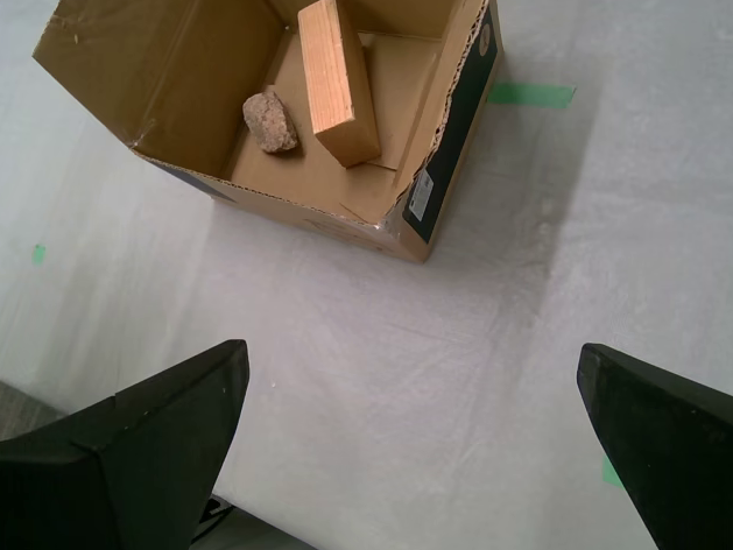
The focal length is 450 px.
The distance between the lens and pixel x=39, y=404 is 486 mm.
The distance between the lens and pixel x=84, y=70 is 329 mm.
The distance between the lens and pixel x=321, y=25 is 373 mm.
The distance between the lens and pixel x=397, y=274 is 374 mm.
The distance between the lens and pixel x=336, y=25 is 366 mm.
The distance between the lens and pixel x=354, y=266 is 390 mm.
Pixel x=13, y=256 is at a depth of 551 mm.
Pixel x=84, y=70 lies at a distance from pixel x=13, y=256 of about 340 mm.
